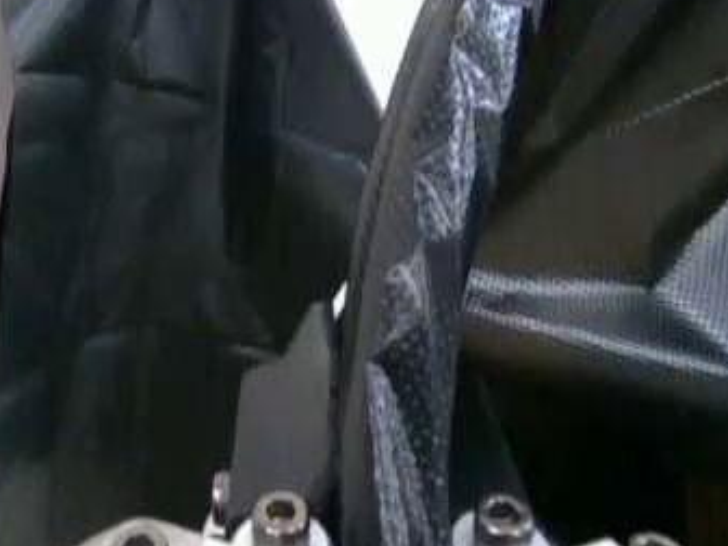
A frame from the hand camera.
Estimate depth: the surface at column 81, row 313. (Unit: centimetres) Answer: 39.2 centimetres.
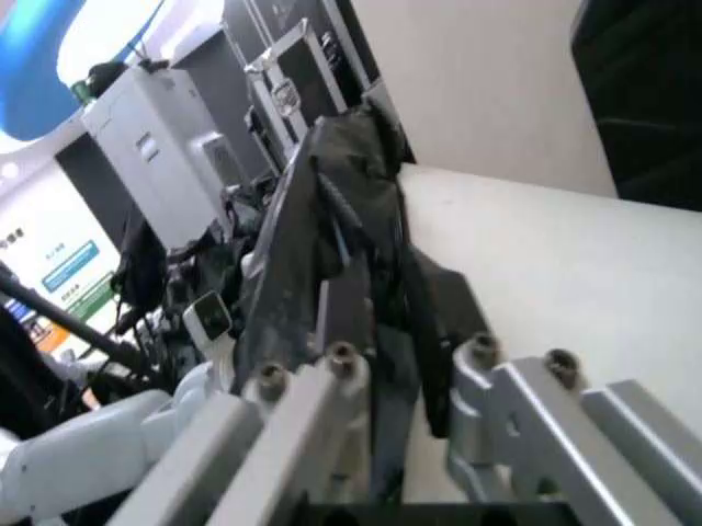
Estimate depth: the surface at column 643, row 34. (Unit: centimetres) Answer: 31.9 centimetres.
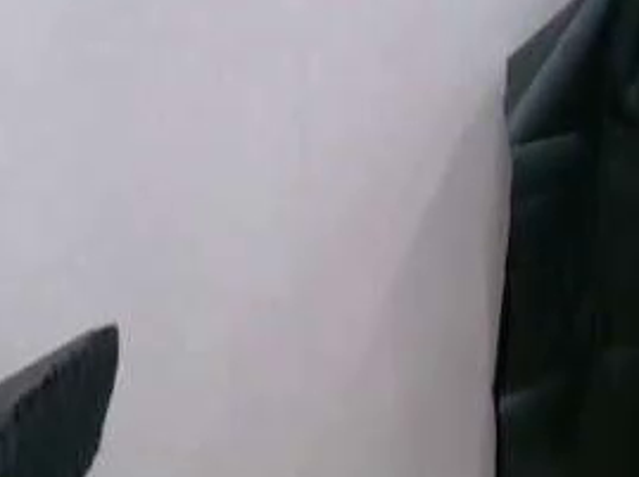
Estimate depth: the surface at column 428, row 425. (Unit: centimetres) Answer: 56.8 centimetres.
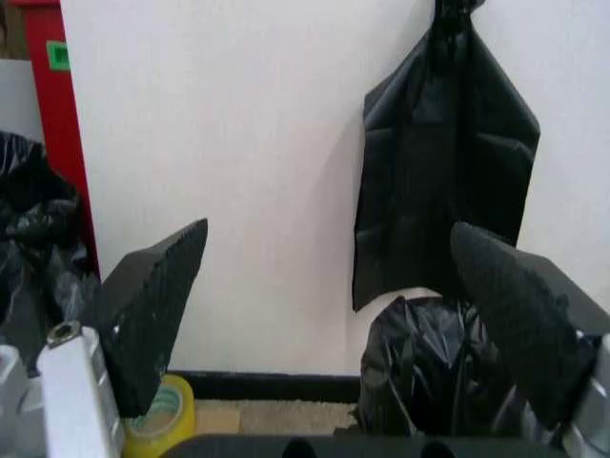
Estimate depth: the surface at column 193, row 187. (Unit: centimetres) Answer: 54.3 centimetres.
